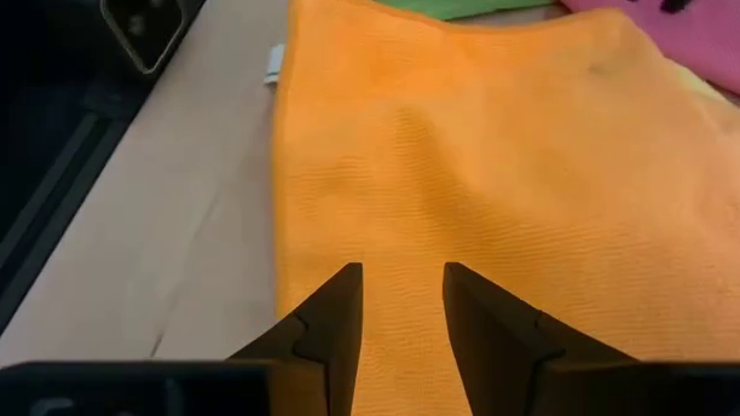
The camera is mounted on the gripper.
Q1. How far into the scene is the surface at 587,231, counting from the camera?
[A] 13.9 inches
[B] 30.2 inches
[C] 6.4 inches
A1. C

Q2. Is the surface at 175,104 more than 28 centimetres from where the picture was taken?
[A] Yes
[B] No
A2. B

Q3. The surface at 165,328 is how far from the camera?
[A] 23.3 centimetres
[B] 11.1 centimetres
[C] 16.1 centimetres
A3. C

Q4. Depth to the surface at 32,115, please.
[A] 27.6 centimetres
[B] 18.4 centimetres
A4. B

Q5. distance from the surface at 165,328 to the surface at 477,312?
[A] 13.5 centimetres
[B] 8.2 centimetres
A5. A

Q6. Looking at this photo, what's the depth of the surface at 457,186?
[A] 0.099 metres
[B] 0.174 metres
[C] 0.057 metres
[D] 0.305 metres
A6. B

